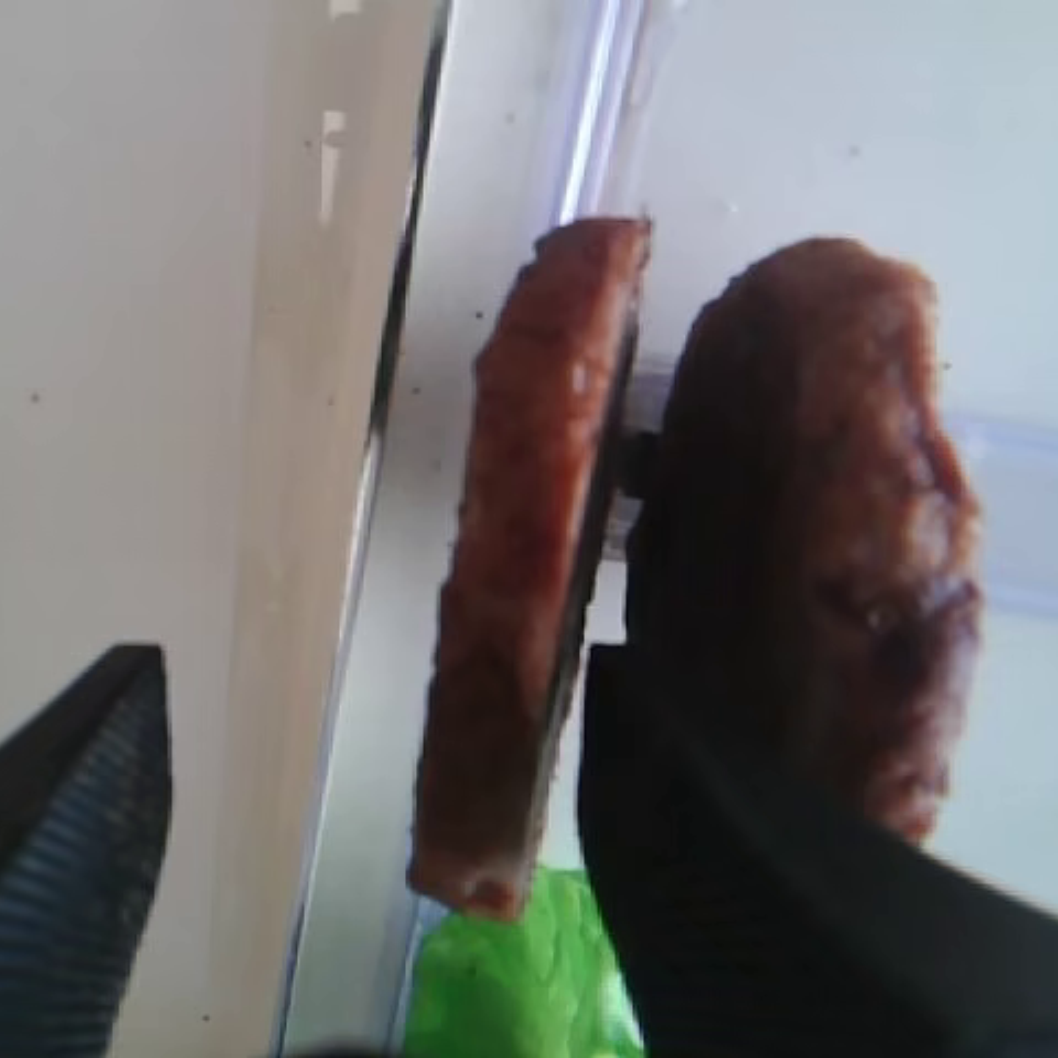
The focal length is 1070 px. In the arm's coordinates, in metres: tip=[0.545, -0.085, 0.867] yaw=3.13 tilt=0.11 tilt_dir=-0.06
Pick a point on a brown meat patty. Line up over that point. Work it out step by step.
Brown meat patty: at (803, 541)
Going straight down, the gripper lands at: (417, 477)
Error right in the image ≈ 0.043 m
Error up in the image ≈ 0.026 m, ignoring height (the point only appears below the landing spot because of the viewpoint)
Image right, in the arm's axes = (cos(yaw), sin(yaw)) = (cos(3.13), sin(3.13)) = (-1.000, 0.012)
Image up, in the arm's axes = (-sin(yaw), cos(yaw)) = (-0.012, -1.000)
Move = error right * image right + error up * image up = 0.043 * (-1.000, 0.012) + 0.026 * (-0.012, -1.000) = (-0.043, -0.025) m
Goal = tip + move = (0.545, -0.085) + (-0.043, -0.025) = (0.502, -0.110) m
Length of the move = sqrt((-0.043)^2 + (-0.025)^2) = 0.050 m
Lined up to begin with (within 0.02 m)? 0.050 >= 0.02, so no
